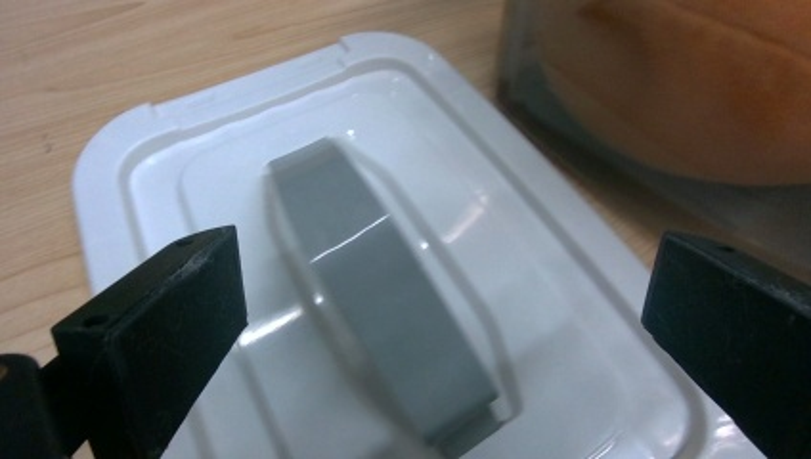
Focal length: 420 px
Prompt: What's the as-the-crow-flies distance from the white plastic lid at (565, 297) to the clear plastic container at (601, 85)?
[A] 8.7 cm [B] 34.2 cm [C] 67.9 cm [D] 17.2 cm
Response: [A] 8.7 cm

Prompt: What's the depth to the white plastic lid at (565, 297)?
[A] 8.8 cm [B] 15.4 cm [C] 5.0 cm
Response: [B] 15.4 cm

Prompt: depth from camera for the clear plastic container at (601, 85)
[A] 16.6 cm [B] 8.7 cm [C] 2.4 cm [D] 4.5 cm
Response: [A] 16.6 cm

